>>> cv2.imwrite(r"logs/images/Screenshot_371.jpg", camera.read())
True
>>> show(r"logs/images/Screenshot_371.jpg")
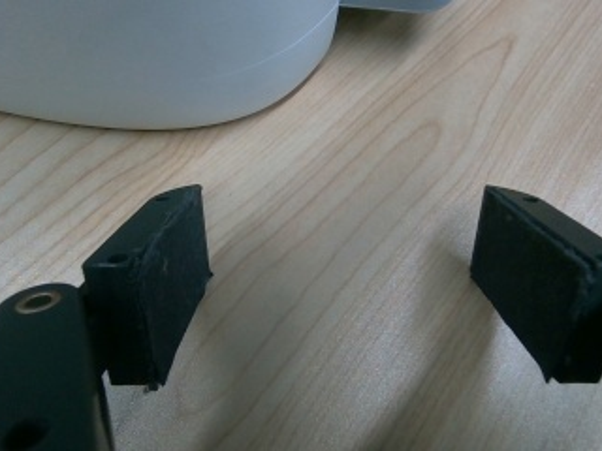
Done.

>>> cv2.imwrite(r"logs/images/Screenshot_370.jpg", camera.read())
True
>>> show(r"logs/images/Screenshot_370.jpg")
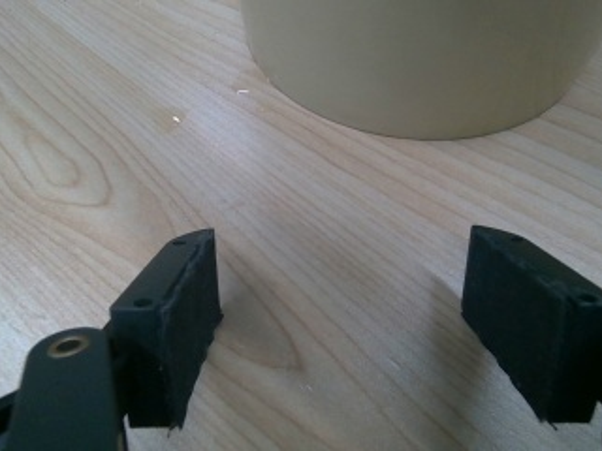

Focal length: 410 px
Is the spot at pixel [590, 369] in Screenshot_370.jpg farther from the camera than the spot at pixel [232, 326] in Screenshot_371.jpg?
No
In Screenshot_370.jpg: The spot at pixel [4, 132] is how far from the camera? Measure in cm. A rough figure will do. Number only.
14
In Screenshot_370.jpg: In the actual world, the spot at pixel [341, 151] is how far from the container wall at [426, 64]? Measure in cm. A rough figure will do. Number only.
4
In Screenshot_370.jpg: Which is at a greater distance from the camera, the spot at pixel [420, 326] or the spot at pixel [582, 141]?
spot at pixel [582, 141]
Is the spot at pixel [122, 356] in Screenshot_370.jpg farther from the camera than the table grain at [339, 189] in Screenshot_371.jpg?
No
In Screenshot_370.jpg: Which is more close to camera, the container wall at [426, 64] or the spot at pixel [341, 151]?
container wall at [426, 64]
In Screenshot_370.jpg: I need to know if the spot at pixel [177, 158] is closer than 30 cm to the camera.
Yes
